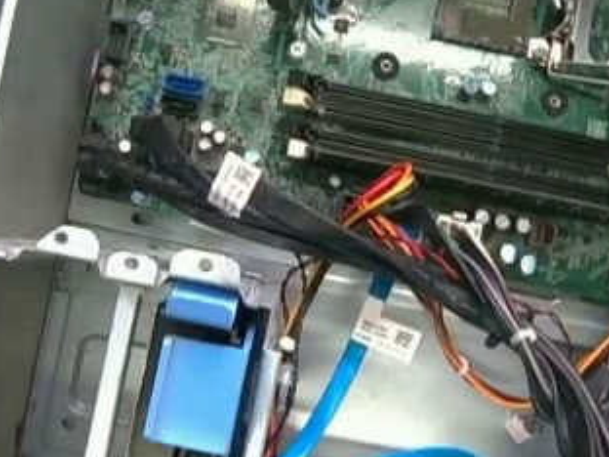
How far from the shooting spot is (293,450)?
10.69 inches

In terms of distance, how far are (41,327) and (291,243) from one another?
0.448 feet

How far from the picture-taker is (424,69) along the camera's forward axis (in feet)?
1.097

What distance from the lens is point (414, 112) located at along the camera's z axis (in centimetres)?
32.5

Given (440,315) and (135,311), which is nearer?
(135,311)

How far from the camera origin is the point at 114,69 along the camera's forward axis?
0.329 metres

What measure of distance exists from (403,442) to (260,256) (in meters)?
0.105

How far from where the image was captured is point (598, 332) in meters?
0.337

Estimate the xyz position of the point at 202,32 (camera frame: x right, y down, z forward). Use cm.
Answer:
(-4.4, -8.4, 33.2)

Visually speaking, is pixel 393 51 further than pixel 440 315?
Yes

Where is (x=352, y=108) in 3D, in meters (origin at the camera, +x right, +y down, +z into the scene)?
(0.020, -0.050, 0.323)

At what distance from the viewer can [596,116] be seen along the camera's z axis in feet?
1.098

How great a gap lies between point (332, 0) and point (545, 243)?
13.7 cm

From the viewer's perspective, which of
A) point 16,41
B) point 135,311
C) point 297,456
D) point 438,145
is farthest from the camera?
point 438,145

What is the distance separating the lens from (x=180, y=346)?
19.0cm

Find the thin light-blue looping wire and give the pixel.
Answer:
(323, 418)

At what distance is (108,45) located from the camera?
325mm

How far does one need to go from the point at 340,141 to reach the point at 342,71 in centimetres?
3.3
